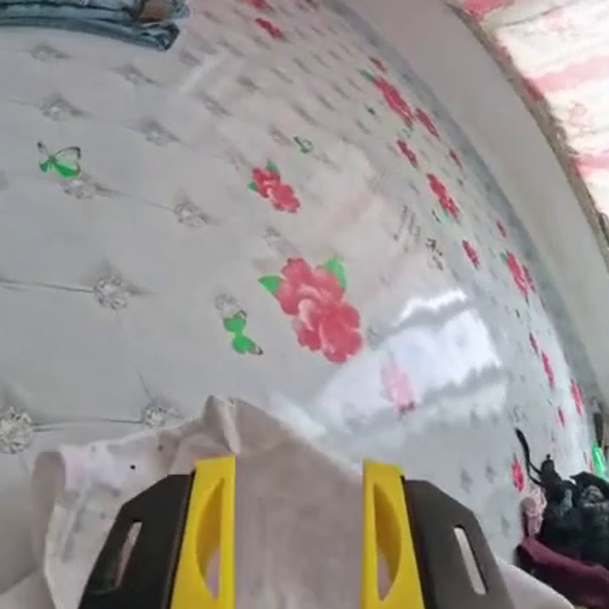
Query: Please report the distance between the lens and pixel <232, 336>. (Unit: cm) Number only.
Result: 41.5
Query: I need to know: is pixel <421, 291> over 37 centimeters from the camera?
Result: Yes
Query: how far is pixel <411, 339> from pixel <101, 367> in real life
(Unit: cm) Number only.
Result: 50.7
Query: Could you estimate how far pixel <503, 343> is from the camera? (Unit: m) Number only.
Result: 1.057
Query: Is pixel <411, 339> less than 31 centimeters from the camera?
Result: No
